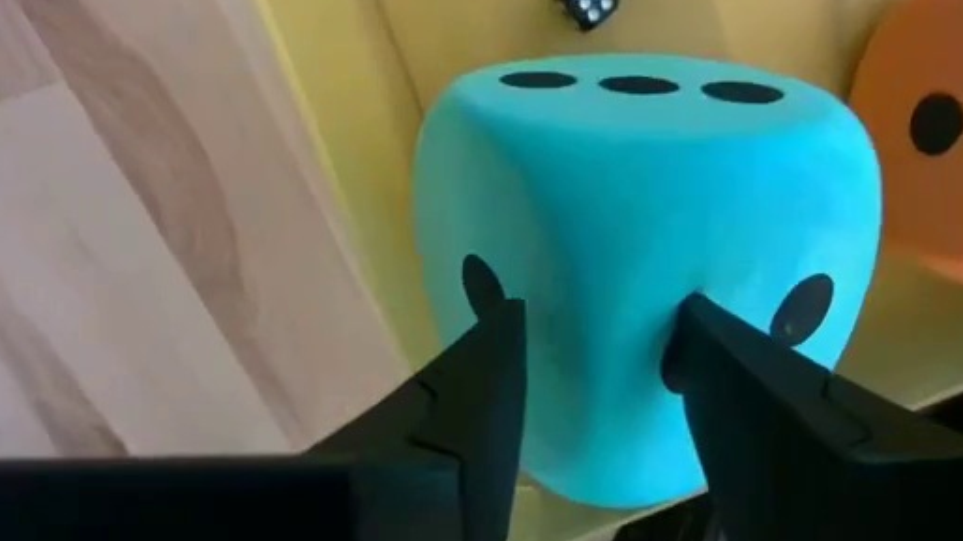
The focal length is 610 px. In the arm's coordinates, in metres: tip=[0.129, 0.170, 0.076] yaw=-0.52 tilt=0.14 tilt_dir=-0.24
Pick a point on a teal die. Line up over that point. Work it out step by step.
Teal die: pixel (643, 178)
Spot straight below the gripper: (615, 332)
Offset right in the image ≈ 0.002 m
Offset up in the image ≈ 0.029 m
Image right, in the arm's axes = (cos(yaw), sin(yaw)) = (cos(-0.52), sin(-0.52)) = (0.868, -0.497)
Image up, in the arm's axes = (-sin(yaw), cos(yaw)) = (0.497, 0.868)
Move = offset right · image right + offset up · image up = 0.002 · (0.868, -0.497) + 0.029 · (0.497, 0.868) = (0.016, 0.024) m
Target = tip + move = (0.129, 0.170) + (0.016, 0.024) = (0.145, 0.194) m
Length of the move = √(0.016² + 0.024²) = 0.029 m
Lined up before moving (within 0.02 m)? 0.029 ≥ 0.02, so no
